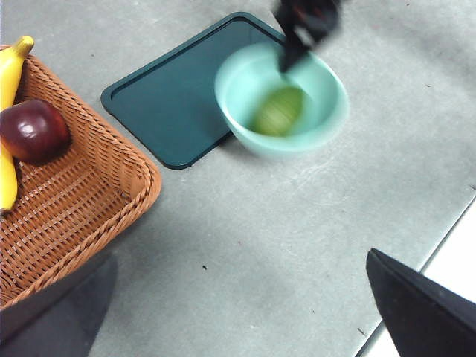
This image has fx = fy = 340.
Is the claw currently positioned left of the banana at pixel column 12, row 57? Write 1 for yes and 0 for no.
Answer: 0
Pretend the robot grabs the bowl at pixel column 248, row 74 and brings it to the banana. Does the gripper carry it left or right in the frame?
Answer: Left.
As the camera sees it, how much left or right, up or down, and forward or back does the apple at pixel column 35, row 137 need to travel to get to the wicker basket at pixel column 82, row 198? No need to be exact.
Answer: 36 millimetres to the right, then 64 millimetres down, then 23 millimetres forward.
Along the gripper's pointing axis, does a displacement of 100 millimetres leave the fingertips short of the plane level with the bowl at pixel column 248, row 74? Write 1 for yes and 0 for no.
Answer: 1
